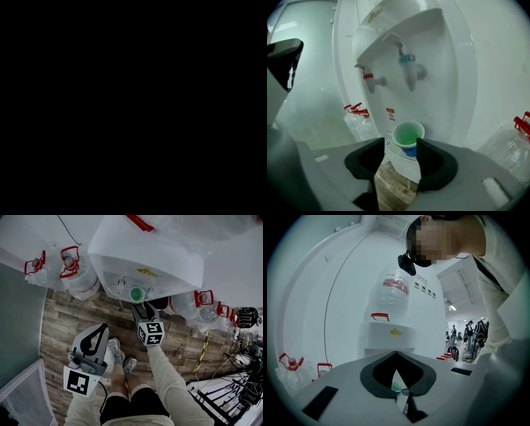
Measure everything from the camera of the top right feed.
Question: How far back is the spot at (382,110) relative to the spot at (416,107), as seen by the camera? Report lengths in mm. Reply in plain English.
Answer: Close to 86 millimetres.

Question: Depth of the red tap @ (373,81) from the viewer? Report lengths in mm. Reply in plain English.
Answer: It's about 158 millimetres away.

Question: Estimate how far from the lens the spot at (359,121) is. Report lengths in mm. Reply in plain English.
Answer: Somewhere near 470 millimetres.

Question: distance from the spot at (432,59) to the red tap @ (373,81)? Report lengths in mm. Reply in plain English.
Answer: Roughly 135 millimetres in a straight line.

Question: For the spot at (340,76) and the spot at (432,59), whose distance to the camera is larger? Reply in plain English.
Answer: The spot at (340,76) is the more distant one.

